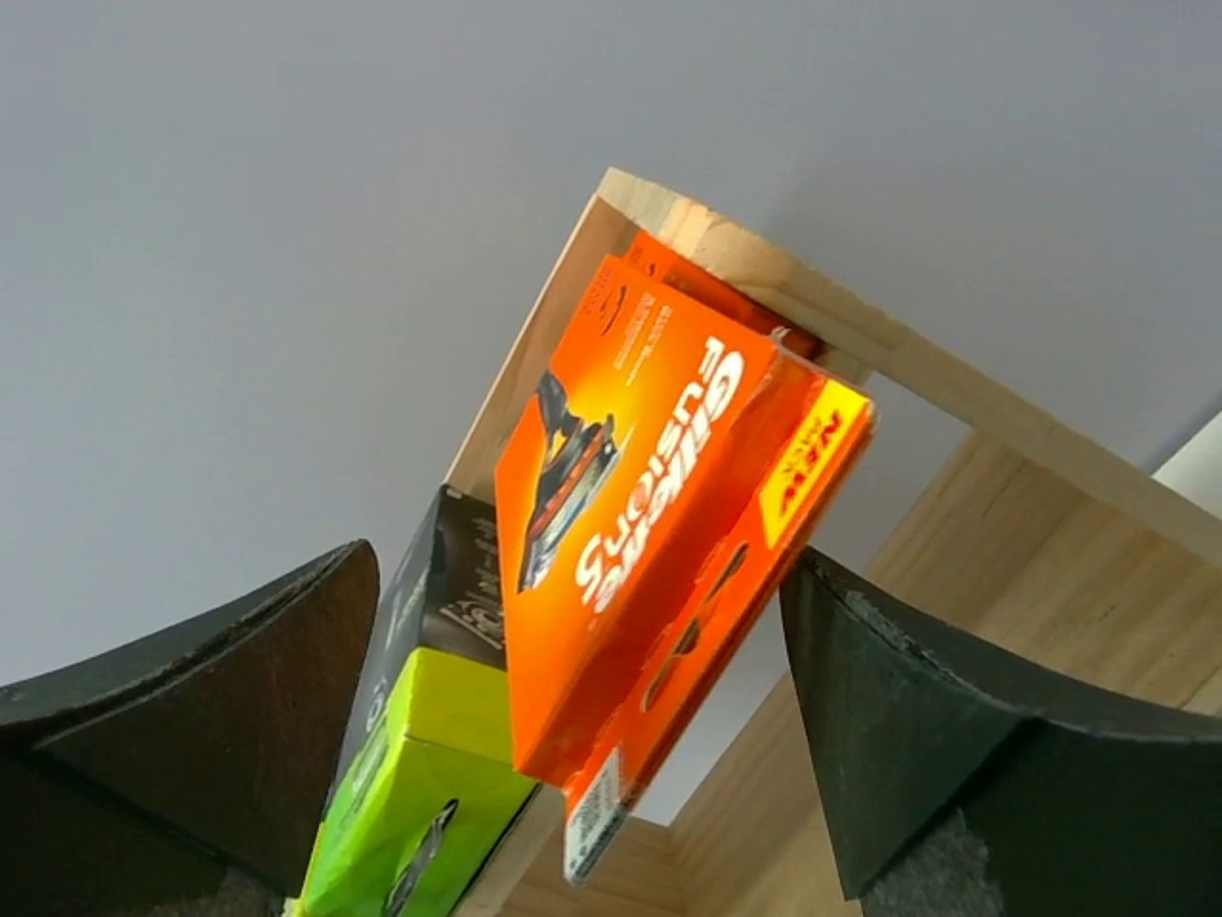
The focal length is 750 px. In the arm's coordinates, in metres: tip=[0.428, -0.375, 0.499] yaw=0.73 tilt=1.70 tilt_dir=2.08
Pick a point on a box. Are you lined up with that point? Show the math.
Box: pixel (426, 793)
Going straight down, the gripper lands at: (609, 566)
Offset right in the image ~ -0.147 m
Offset up in the image ~ 0.029 m (measured parallel to the ground, though from here the point appears below the landing spot)
Image right, in the arm's axes = (cos(yaw), sin(yaw)) = (cos(0.73), sin(0.73)) = (0.745, 0.667)
Image up, in the arm's axes = (-sin(yaw), cos(yaw)) = (-0.667, 0.745)
Move = offset right * image right + offset up * image up = -0.147 * (0.745, 0.667) + 0.029 * (-0.667, 0.745) = (-0.129, -0.076) m
New position = tip + move = (0.428, -0.375) + (-0.129, -0.076) = (0.299, -0.451) m
Distance to move = sqrt((-0.129)**2 + (-0.076)**2) = 0.150 m
Lined up (within 0.02 m)? 0.150 >= 0.02, so no
